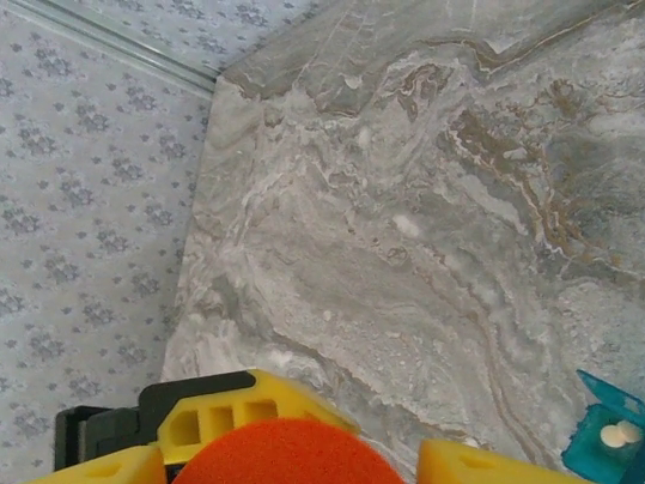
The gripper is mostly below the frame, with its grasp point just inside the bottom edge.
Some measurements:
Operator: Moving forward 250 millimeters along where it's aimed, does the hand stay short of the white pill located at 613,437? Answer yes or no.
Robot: No.
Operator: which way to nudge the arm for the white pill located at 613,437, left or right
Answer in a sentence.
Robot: In this image, the white pill located at 613,437 sits on the gripper's right.
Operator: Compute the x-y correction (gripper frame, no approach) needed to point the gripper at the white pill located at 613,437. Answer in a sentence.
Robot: In the end effector's frame, pointing the fingers straight at the white pill located at 613,437 calls for a shift of 168 millimeters to the right and 100 millimeters down.
